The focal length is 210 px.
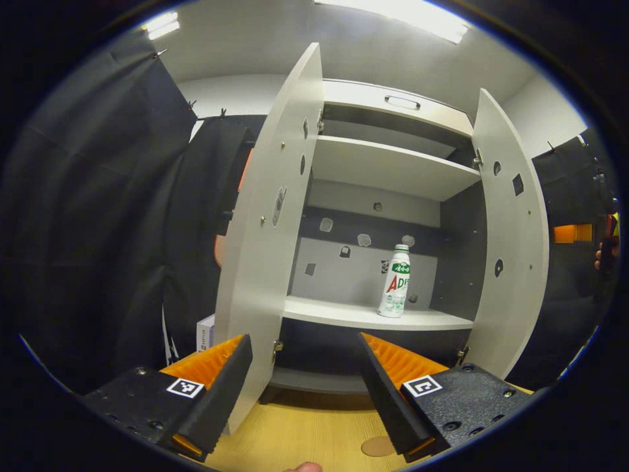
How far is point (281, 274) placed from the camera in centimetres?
31.3

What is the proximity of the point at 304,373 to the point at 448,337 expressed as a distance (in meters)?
0.409

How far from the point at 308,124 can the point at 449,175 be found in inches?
16.71

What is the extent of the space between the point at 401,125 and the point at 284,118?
1.609ft

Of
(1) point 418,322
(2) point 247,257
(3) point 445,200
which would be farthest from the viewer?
(3) point 445,200

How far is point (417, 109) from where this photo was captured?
0.460m

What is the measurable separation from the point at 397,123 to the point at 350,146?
0.207 metres

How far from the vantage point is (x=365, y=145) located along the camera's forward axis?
46.1cm

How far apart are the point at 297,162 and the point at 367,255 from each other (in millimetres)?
467

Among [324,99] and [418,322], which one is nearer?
[418,322]

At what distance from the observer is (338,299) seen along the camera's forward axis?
0.659m

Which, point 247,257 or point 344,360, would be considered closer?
point 247,257

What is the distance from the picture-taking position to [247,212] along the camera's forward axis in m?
0.162

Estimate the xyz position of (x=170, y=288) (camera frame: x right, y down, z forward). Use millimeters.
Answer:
(-663, 271, 772)

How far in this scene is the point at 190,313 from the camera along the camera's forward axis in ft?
2.635

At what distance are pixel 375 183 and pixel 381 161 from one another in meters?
0.162

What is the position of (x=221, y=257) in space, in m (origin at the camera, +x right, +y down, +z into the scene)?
(-0.402, 0.105, 0.844)

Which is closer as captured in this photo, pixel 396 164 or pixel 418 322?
pixel 418 322

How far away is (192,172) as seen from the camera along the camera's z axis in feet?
2.881

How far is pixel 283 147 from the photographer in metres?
0.220

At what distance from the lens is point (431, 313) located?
1.685 ft

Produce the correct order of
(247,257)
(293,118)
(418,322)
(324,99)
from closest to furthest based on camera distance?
(247,257) < (293,118) < (418,322) < (324,99)

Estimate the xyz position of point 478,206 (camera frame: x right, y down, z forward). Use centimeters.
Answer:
(45.7, -9.4, 44.5)
